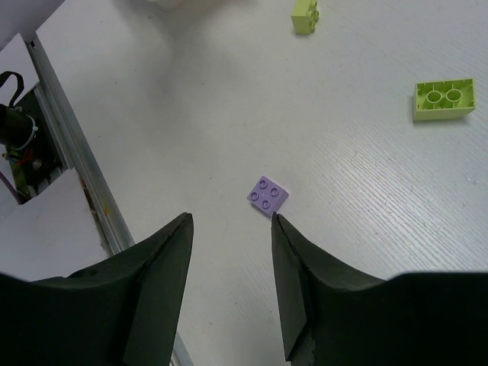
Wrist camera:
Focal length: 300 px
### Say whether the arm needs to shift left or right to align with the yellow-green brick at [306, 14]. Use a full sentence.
Relative to my fingers, the yellow-green brick at [306, 14] is on my right.

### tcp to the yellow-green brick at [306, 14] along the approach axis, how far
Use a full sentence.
The forward offset of the yellow-green brick at [306, 14] from the gripper's fingertips along the approach axis is 30.0 cm.

